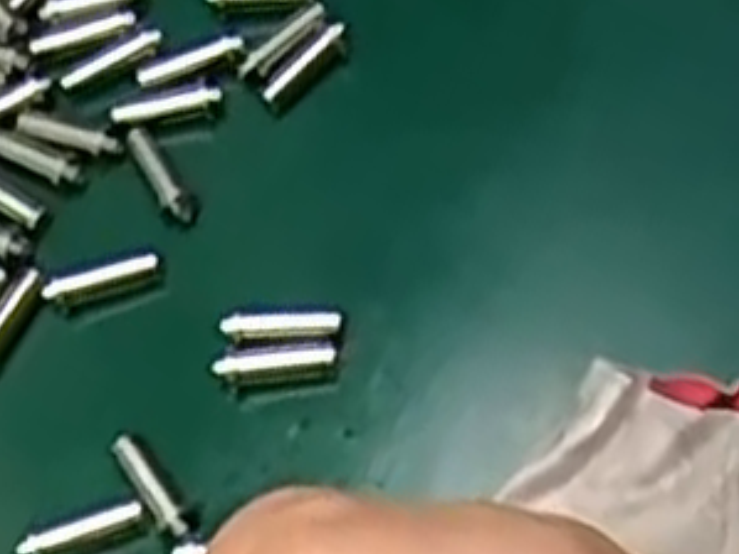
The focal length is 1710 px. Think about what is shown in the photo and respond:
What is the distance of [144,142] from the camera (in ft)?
1.05

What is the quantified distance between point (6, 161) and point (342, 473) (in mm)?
89

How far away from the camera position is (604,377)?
11.03 inches

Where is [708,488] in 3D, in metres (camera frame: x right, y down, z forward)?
(0.055, 0.034, 0.275)

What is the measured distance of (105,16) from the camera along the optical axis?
1.095 ft

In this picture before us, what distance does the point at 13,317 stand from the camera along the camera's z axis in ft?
1.00

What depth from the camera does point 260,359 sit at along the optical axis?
296 mm

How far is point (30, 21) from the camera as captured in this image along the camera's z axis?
1.095ft

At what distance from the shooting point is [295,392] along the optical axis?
29.9cm

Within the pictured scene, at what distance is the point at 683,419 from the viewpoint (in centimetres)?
27.8

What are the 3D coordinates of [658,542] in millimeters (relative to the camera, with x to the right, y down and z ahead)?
(46, 43, 274)

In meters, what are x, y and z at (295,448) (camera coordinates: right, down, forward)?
(-0.013, 0.029, 0.295)

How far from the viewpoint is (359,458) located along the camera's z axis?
0.29 m
